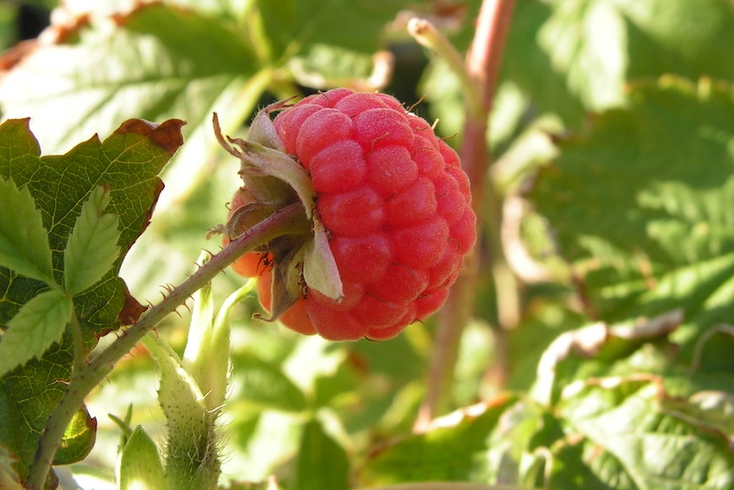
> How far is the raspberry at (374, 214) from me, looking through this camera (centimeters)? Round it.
The depth is 10 centimeters.
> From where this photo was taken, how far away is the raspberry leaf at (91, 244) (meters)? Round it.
Somewhere near 0.10 meters.
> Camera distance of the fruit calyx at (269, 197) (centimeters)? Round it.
10 centimeters.
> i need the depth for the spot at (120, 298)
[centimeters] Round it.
10 centimeters.
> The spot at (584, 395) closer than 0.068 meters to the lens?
No
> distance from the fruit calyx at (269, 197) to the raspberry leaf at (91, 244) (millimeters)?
That's roughly 14 millimeters.
